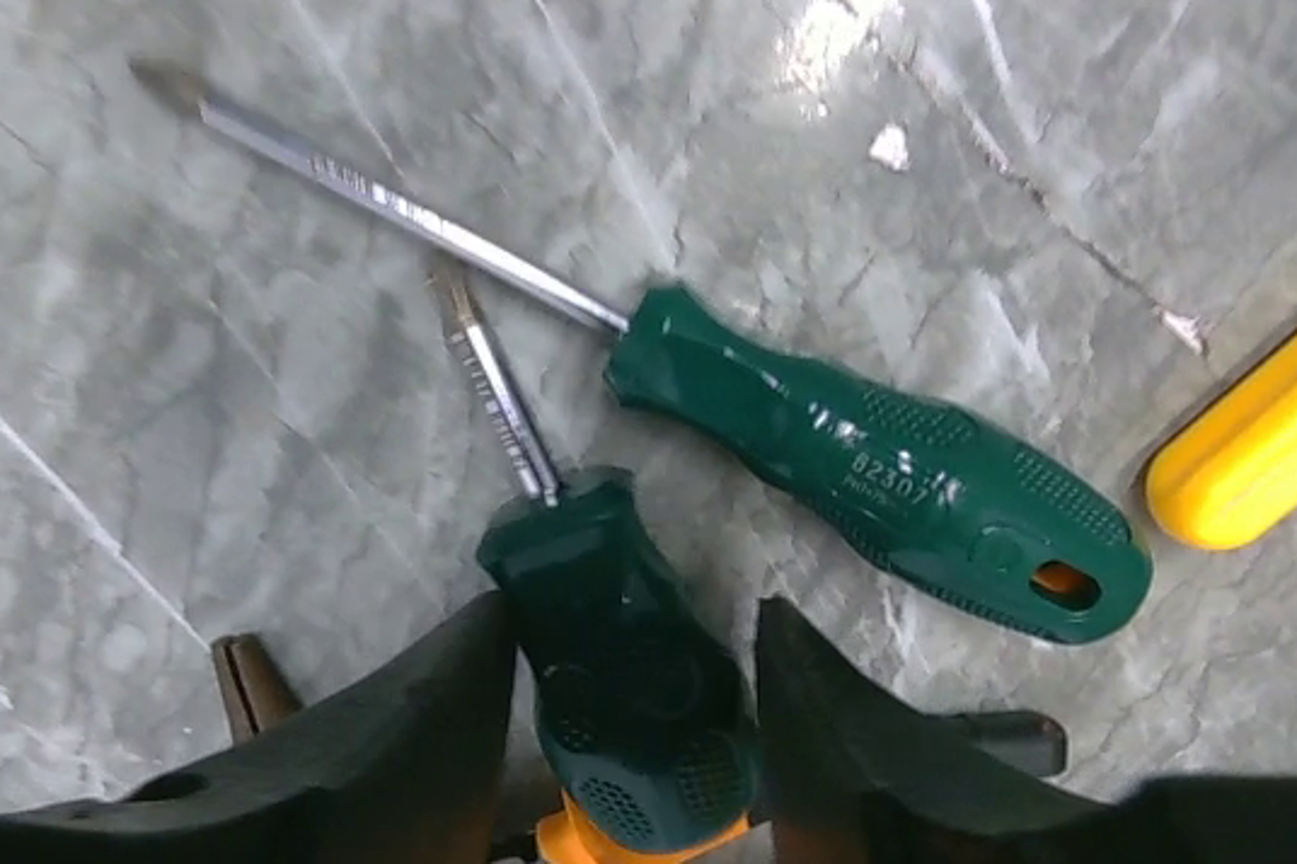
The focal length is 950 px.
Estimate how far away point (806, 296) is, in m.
0.145
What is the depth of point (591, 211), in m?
0.139
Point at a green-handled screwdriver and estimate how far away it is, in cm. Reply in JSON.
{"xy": [642, 724], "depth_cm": 13.8}
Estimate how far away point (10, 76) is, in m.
0.129
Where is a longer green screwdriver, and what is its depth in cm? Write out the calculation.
Position in the image: (954, 507)
Endpoints: (136, 76), (1139, 602)
Apparent span = √((1139 − 136)² + (602 − 76)²) = 1133 px
Physical span ≈ 16.0 cm
Depth = focal length × physical span / apparent span = 950 × 16.0 / 1133 = 13.4 cm
